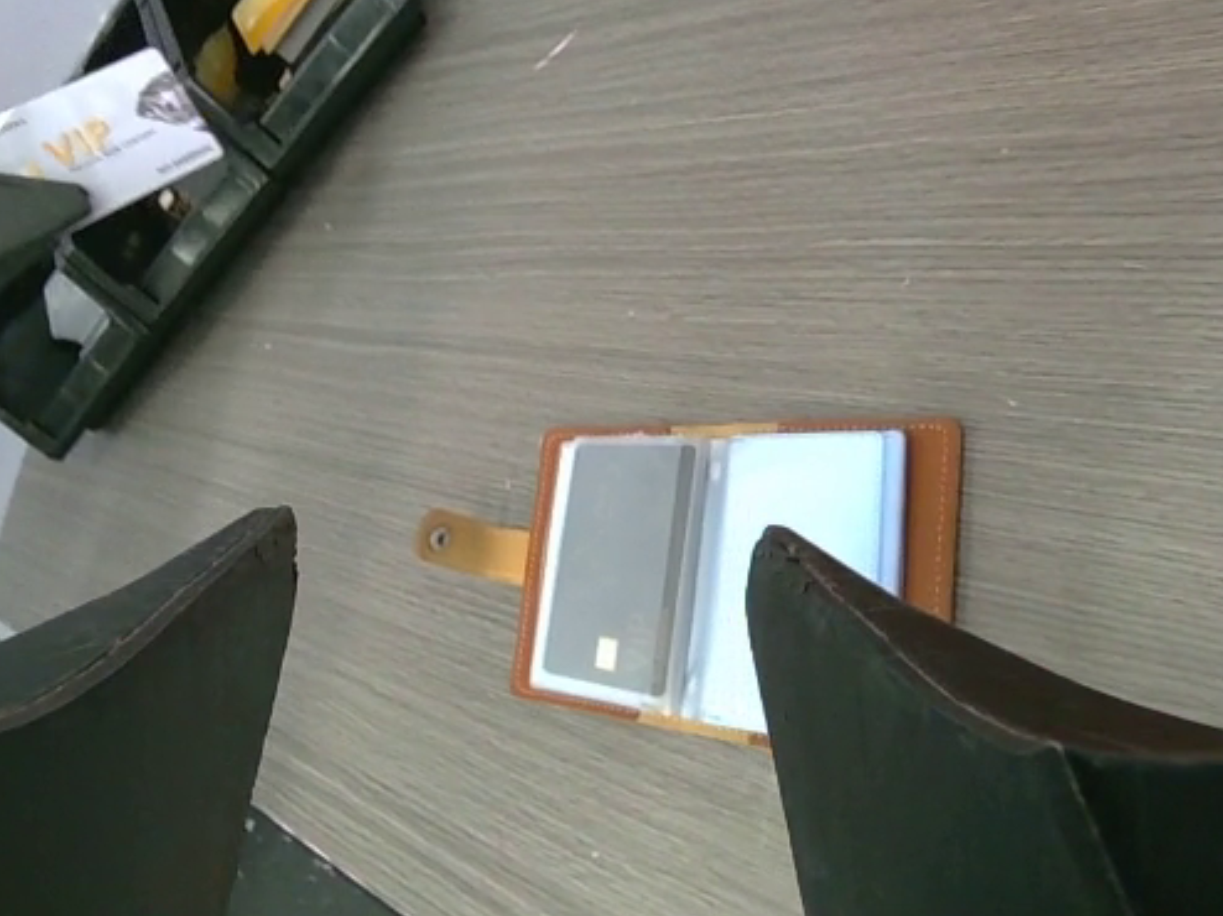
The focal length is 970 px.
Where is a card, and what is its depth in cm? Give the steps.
Position in the image: (120, 132)
Endpoints: (26, 175), (192, 102)
Apparent span = √((192 - 26)² + (175 - 102)²) = 181 px
Real span ≈ 7.4 cm
Distance = focal length × real span / apparent span = 970 × 7.4 / 181 = 39.7 cm
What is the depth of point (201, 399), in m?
0.560
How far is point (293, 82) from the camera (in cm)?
49.6
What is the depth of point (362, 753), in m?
0.411
